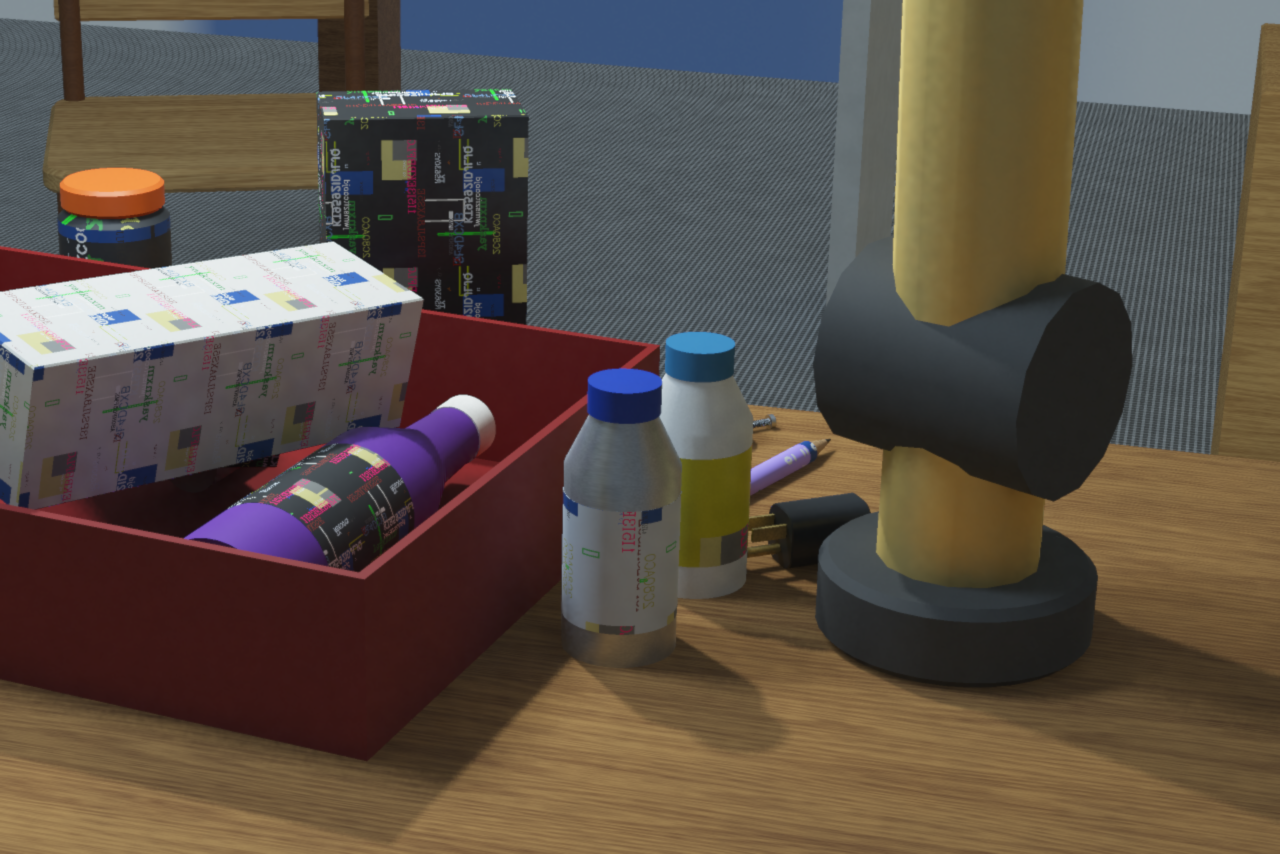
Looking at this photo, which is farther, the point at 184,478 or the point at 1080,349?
the point at 184,478

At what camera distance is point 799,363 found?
366.7cm

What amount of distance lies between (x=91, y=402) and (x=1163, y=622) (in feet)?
1.521

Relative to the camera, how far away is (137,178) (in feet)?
4.210

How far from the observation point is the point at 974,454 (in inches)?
36.64

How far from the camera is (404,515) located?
3.329 ft

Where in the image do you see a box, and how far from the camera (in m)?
(195,369), 0.981 m

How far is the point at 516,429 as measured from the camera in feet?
3.816

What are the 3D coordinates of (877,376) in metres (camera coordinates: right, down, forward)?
(0.095, -0.020, 0.946)

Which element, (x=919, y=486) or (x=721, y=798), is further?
(x=919, y=486)

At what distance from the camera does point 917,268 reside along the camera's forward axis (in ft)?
3.052

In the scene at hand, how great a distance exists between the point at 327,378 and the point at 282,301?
0.040 meters

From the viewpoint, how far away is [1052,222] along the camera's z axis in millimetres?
921

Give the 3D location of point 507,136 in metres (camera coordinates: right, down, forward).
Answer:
(-0.066, -0.145, 1.174)

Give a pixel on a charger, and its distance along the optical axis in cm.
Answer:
(802, 527), 105.5 cm

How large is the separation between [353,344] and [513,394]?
13.3 cm

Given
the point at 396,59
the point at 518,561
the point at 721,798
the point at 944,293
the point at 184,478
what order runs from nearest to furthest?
1. the point at 721,798
2. the point at 944,293
3. the point at 518,561
4. the point at 184,478
5. the point at 396,59

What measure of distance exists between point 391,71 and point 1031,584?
3.369 metres

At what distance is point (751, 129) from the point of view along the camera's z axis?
202.50 inches
